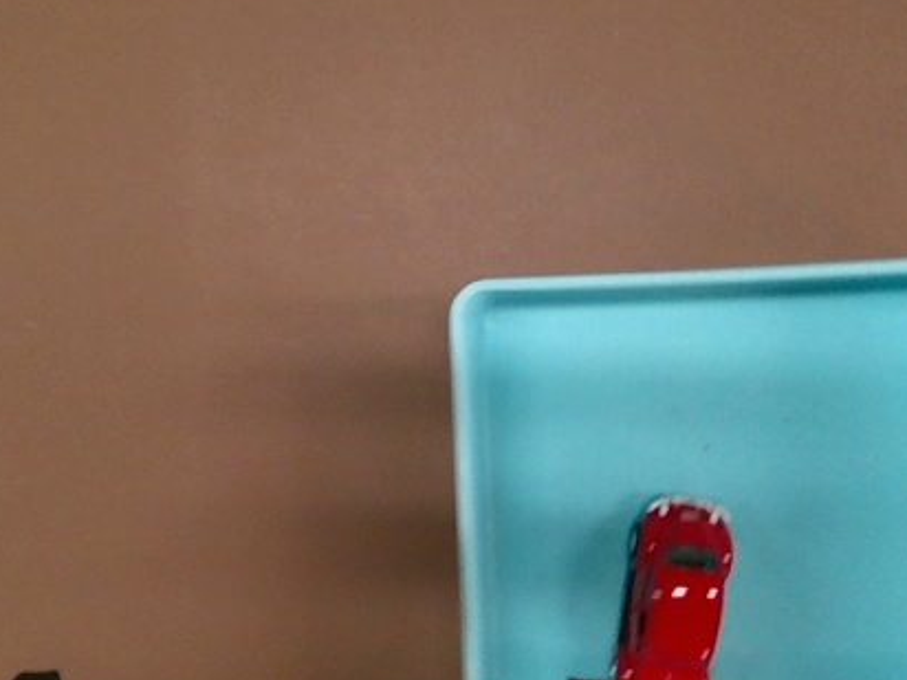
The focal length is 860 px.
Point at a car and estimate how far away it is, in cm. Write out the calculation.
Pixel: (679, 610)
Edges: (624, 602), (722, 616)
Apparent size = sqrt((722 - 624)^2 + (616 - 602)^2) = 99 px
Physical size ≈ 4.5 cm
Distance = focal length * physical size / apparent size = 860 * 4.5 / 99 = 39.1 cm
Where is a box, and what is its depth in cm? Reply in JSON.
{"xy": [465, 522], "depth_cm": 34.3}
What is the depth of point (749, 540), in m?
0.425
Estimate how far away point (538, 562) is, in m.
0.442
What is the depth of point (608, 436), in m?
0.429
